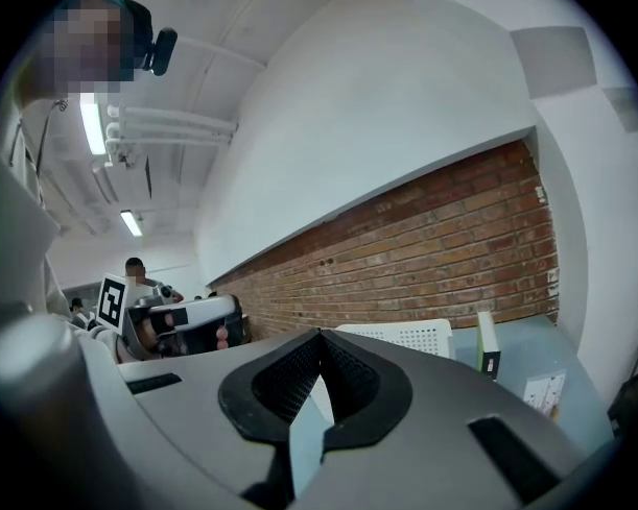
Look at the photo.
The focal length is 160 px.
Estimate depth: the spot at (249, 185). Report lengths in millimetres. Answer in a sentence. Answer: The spot at (249, 185) appears at a camera distance of 1196 mm.
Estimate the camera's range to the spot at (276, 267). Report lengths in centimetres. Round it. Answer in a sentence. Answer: The camera sees the spot at (276, 267) at a depth of 136 cm.
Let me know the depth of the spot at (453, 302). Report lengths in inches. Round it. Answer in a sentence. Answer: The estimated depth of the spot at (453, 302) from the camera is 21 in.
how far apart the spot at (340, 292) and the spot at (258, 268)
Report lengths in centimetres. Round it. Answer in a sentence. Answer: The distance of the spot at (340, 292) from the spot at (258, 268) is about 102 cm.
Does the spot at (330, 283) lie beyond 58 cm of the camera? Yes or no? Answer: yes
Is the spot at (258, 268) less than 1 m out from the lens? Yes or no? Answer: no
